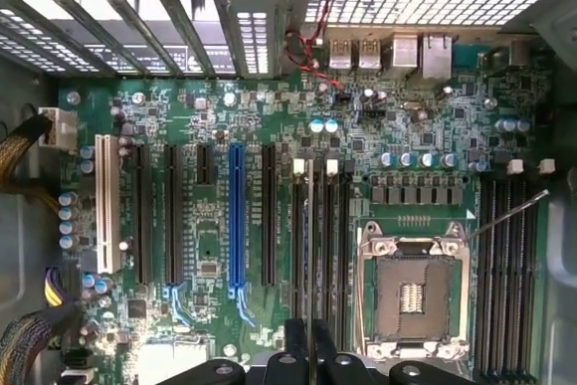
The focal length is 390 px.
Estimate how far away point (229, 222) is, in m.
0.247
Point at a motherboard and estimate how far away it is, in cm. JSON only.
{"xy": [232, 208], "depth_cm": 24.7}
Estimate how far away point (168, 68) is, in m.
0.234
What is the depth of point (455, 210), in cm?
25.7
